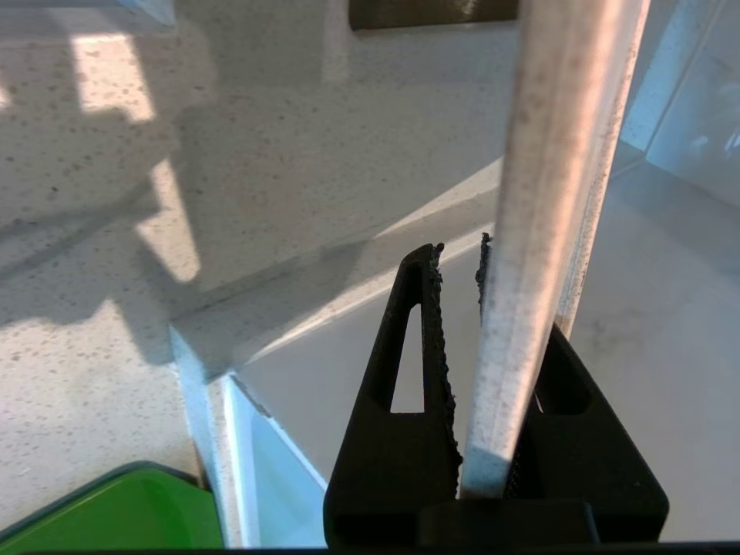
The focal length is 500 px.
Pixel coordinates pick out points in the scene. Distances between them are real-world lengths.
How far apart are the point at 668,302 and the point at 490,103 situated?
0.228m

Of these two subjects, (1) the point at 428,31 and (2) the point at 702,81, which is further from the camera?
(2) the point at 702,81

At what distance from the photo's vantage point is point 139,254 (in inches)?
10.89

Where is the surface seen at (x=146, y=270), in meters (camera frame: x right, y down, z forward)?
(-0.123, -0.004, 0.285)

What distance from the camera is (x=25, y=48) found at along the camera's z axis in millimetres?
199

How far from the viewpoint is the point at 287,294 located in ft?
1.137

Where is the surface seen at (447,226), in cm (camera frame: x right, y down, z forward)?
(6.9, -4.6, 44.2)

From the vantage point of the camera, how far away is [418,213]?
424mm

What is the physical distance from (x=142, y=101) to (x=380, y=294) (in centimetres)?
20.1

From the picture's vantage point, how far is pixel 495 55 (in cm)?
37.9

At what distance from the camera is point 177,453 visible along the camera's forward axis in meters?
0.383

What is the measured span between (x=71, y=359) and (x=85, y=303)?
3.7 centimetres

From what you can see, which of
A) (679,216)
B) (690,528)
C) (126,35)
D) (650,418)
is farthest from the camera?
(679,216)

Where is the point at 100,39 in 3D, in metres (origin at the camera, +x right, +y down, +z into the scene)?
(-0.110, -0.098, 0.213)

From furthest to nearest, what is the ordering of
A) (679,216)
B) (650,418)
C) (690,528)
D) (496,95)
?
(679,216) > (496,95) > (650,418) > (690,528)

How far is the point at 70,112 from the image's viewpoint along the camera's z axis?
0.722 ft

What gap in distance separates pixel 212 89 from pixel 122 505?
0.293m

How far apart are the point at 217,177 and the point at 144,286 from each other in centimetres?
7.4

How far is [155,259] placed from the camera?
284 mm

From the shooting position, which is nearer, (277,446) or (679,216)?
(277,446)

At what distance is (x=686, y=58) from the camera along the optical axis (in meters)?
0.556

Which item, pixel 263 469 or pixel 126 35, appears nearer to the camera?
pixel 126 35

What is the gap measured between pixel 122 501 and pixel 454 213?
0.342m
